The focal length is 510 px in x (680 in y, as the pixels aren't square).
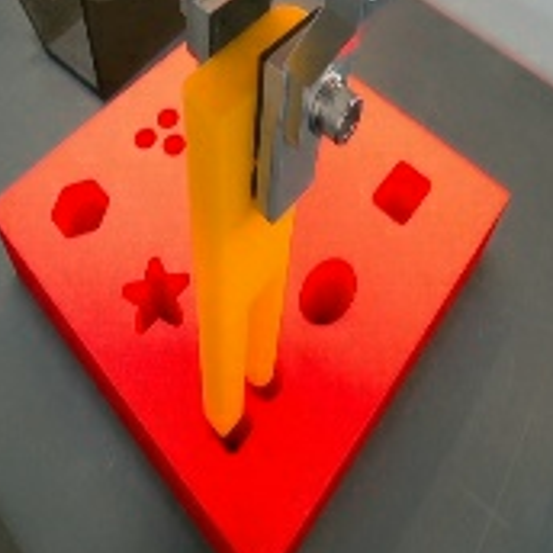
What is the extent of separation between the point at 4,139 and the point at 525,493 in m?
0.406

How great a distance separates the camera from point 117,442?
286 millimetres

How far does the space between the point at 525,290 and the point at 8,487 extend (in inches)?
13.23

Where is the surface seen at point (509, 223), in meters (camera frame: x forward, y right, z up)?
(0.377, 0.165, 0.029)

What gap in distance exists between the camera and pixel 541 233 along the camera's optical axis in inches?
14.74

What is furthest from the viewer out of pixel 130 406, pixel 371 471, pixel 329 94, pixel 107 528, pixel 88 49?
pixel 88 49

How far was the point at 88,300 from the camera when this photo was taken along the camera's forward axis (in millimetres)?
268

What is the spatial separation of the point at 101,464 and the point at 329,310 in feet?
0.499

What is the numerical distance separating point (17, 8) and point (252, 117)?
0.450 m

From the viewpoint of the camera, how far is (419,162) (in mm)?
328

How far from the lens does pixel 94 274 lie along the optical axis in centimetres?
27.5

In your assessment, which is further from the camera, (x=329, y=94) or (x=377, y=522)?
(x=377, y=522)

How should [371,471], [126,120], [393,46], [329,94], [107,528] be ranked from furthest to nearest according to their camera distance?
[393,46], [126,120], [371,471], [107,528], [329,94]

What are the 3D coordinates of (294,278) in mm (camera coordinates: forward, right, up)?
(284, 9, -1)

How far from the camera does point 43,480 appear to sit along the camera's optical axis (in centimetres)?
27.3

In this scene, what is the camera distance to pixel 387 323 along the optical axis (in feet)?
0.903

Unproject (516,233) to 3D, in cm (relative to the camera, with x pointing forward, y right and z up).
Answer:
(37.3, 16.8, 2.3)

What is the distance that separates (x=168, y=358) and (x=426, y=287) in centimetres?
14.3

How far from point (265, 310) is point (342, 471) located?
9.3 centimetres

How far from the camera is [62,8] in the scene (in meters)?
0.435

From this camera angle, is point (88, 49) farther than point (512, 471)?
Yes

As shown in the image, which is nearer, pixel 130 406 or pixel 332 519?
pixel 130 406

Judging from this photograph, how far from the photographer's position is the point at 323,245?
0.294 metres
